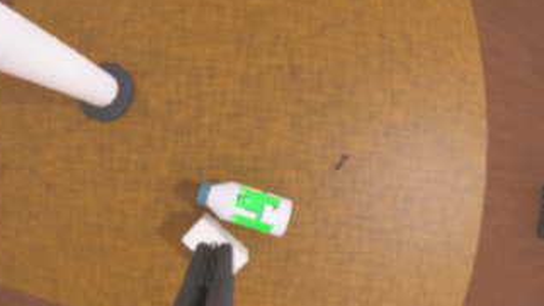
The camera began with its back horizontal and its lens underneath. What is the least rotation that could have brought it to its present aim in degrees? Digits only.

7

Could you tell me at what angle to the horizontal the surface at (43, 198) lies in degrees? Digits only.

0

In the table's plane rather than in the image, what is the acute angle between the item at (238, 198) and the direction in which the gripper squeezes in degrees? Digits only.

18

